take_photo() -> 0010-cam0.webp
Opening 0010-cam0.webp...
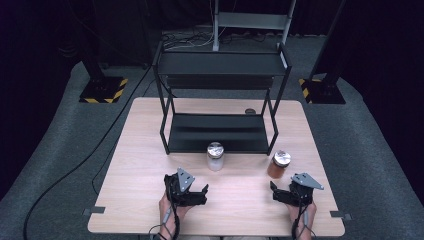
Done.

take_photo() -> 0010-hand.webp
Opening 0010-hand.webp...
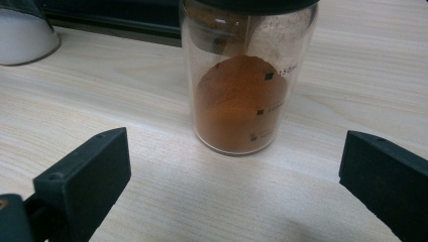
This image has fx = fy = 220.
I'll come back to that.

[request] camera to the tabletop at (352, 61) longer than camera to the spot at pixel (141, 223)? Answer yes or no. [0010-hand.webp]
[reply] yes
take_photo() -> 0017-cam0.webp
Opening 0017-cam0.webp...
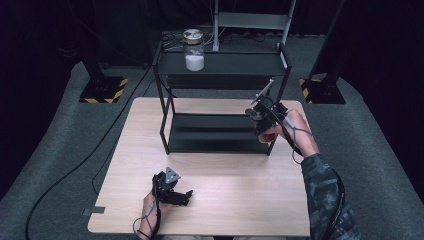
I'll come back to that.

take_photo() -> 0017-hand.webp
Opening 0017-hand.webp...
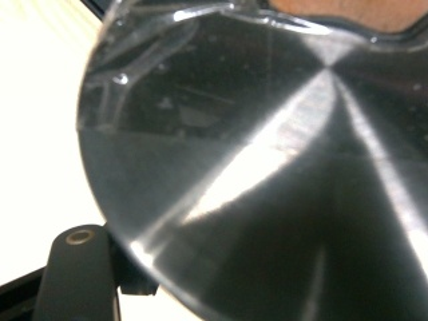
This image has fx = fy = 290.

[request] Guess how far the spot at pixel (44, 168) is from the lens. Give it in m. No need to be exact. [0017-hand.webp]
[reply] 0.37
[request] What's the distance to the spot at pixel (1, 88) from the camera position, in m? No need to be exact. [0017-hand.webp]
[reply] 0.37
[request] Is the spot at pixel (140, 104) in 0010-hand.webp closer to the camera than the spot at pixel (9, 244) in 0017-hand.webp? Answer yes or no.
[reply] yes
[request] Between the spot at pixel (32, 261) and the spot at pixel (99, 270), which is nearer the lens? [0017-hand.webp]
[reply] spot at pixel (99, 270)
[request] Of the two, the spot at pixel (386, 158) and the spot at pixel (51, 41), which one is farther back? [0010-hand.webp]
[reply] spot at pixel (51, 41)
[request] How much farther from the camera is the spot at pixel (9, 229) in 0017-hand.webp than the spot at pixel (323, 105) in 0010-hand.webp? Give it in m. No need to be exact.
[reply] 0.15
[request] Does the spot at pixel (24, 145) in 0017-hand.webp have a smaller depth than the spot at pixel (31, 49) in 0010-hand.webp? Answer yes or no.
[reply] no
